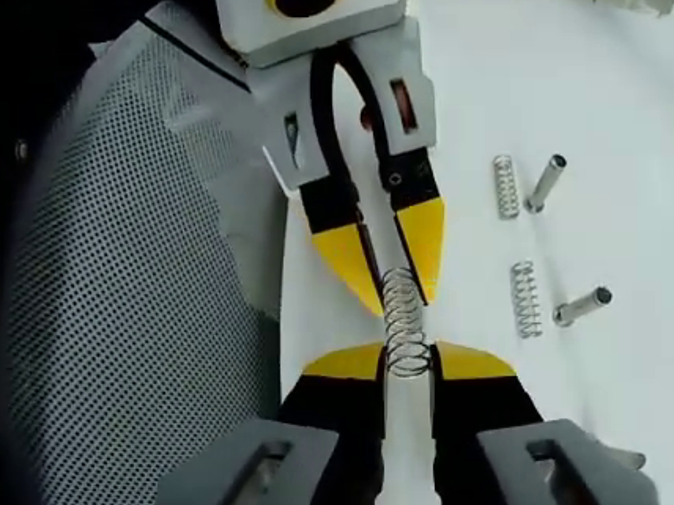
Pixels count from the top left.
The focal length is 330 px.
Input: i need the depth for the point at (309, 343)
Roughly is fine.
Output: 22 cm
Input: I want to know how far the point at (383, 118) is from the camera. Roughly is fine.
Output: 13 cm
Input: Is the point at (610, 158) further back in the scene than the point at (526, 32)?
Output: nope
Input: Who's farther from the camera here, the point at (150, 353) or the point at (180, 84)?
Output: the point at (180, 84)
Input: How far off is the point at (115, 187) from whoever took this picture? Roughly is fine.
Output: 16 cm
Input: Now find how far the point at (383, 118) is from the point at (309, 343). Roughly is fine.
Output: 15 cm
